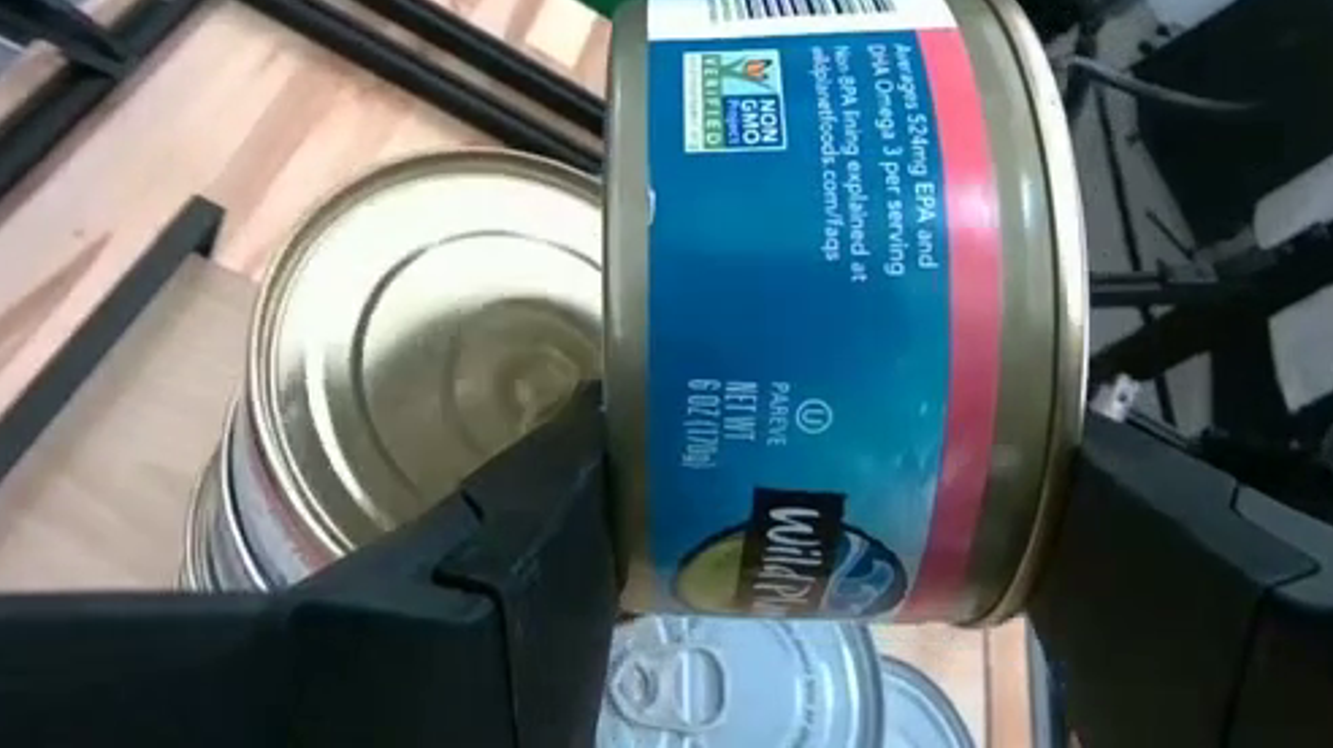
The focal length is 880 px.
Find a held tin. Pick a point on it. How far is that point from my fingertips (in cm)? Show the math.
Where the fingertips would meet: at (809, 423), depth ≈ 11.0 cm
Held tin: at (843, 302), depth ≈ 8.2 cm
Forward = object depth - fingertip depth = 8.2 - 11.0 = -2.8 cm
Right of the fingertips ≈ 0.1 cm
Down from the fingertips ≈ -1.6 cm
Total distance = √(forward² + right² + down²) = √((-2.8)² + 0.1² + (-1.6)²) = 3.2 cm
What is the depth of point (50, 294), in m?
0.408
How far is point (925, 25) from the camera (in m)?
0.094
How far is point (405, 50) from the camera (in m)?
0.576
